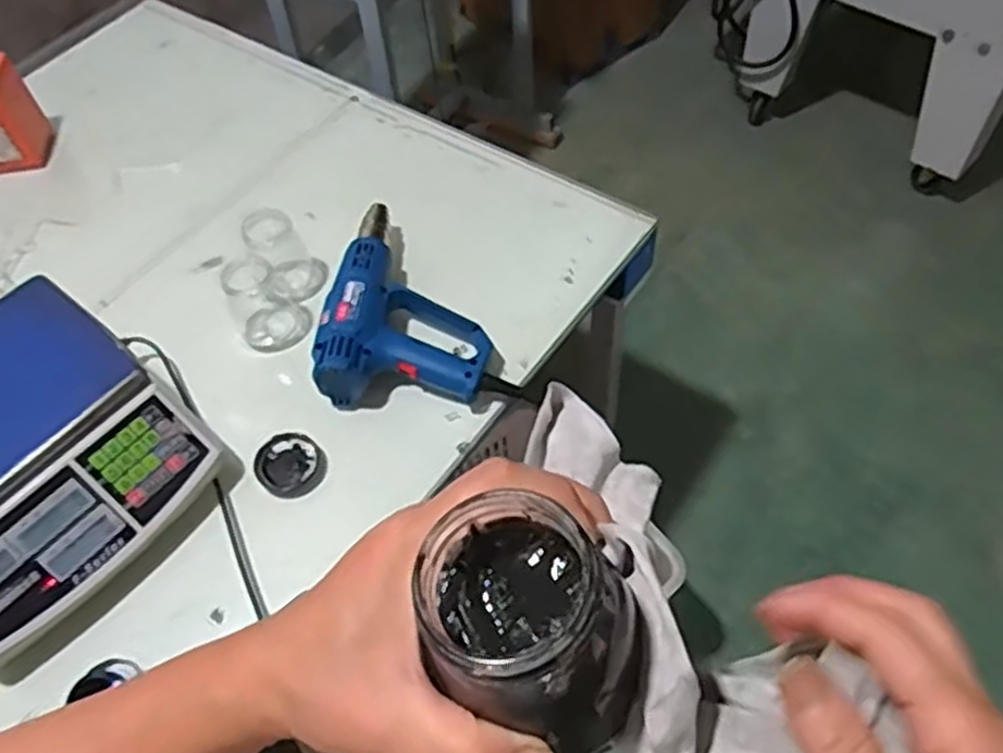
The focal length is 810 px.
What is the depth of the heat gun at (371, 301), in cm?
88.6
